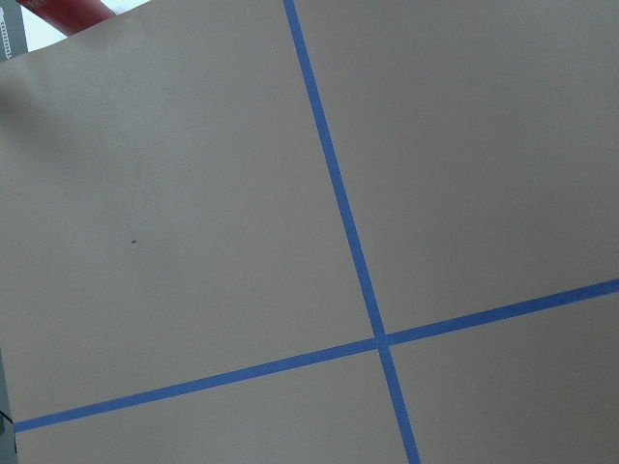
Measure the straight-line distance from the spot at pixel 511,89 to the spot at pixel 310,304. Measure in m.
approx. 0.257 meters

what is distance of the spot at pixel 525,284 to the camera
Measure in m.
approx. 0.372 meters

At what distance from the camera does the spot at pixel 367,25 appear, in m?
approx. 0.421 meters

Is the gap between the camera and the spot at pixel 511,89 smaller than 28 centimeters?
nope

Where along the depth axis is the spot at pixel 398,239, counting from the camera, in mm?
approx. 398 millimeters

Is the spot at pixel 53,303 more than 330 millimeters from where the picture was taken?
yep

